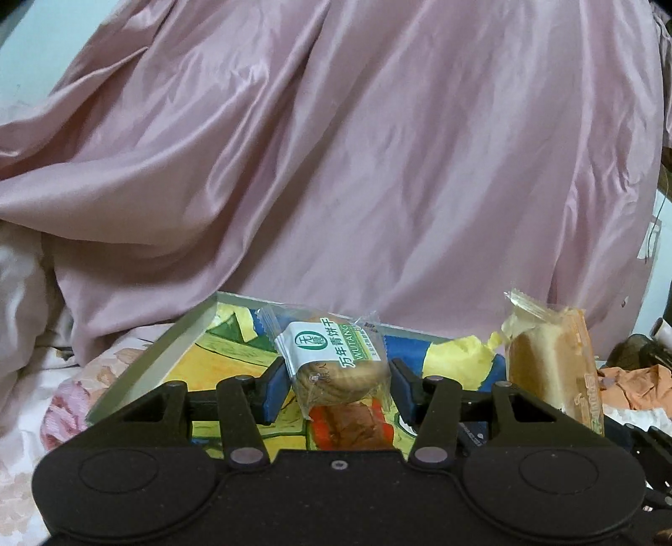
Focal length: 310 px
> Depth reading at the spot at pixel [494, 260] (mm)?
463
> What is the depth value of the wrapped round biscuit pack (mm)?
134
> The spot at pixel [368, 424] or the spot at pixel [491, 490], farther from camera?
spot at pixel [368, 424]
> Give the depth of the shallow box @ [138, 369] relative to the camera. In mm, please.
193
